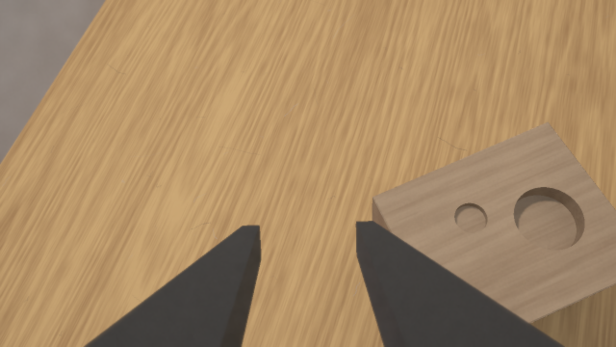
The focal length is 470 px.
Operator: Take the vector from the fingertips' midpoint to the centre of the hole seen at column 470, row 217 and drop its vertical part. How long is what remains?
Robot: Approx. 6.3 centimetres.
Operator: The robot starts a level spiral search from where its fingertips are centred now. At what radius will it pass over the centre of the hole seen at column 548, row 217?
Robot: Approx. 9.1 centimetres.
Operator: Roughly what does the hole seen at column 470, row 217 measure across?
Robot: Approx. 1.3 centimetres.
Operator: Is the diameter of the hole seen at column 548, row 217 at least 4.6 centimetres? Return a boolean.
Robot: False
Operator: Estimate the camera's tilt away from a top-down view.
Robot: Approx. 26°.
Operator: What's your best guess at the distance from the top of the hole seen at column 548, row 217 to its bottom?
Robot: Approx. 0.8 centimetres.
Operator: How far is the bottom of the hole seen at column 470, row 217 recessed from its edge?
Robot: Approx. 0.3 centimetres.
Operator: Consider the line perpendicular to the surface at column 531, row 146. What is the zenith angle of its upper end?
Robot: Approx. 0°.
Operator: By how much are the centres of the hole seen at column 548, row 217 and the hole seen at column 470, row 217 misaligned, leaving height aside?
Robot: Approx. 2.9 centimetres.
